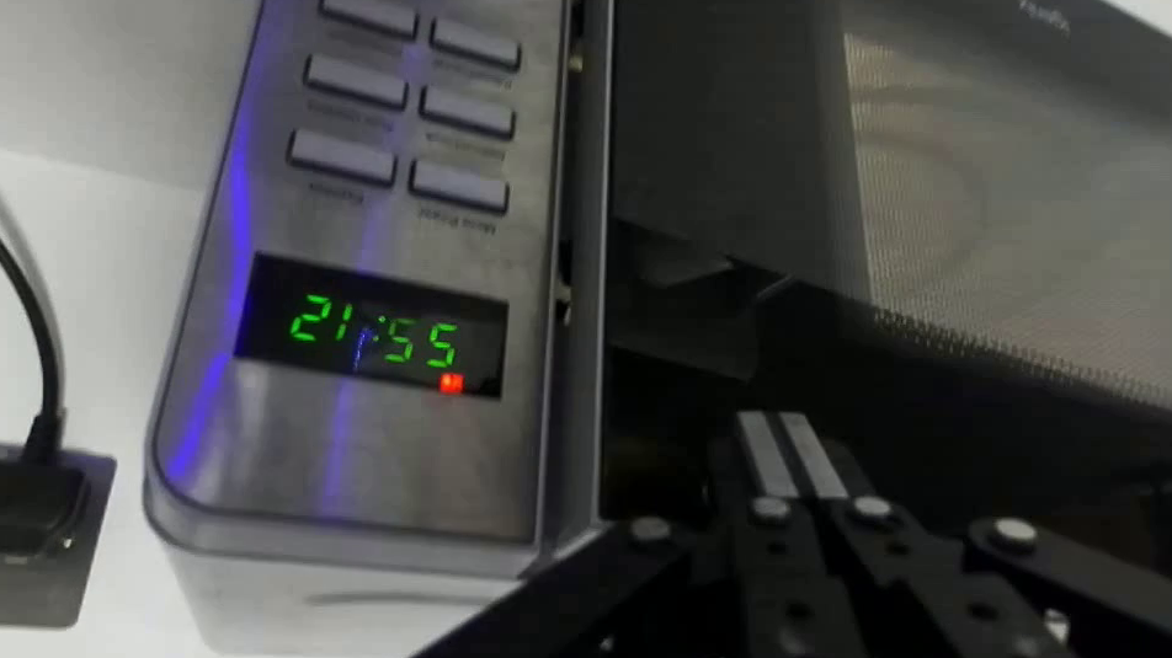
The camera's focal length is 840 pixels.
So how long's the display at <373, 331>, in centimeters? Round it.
5 cm or so.
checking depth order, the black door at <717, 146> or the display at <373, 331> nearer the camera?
Pretty sure it's the display.
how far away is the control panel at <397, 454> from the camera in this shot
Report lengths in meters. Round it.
Depth: 0.17 m.
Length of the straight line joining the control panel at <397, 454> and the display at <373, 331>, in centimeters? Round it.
Straight line: 3 cm.
